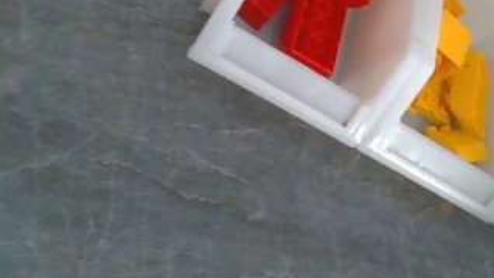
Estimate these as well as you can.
**Question:** If the yellow lego at (469, 83) swapped spots with whatever lies at the centre of the frame, would the centre item head right or left?
**Answer:** right

**Question:** Picture a shutter sliding up over the image from the bottom. Which gets covered first: the yellow lego at (469, 83) or the yellow brick at (469, 148)?
**Answer:** the yellow brick

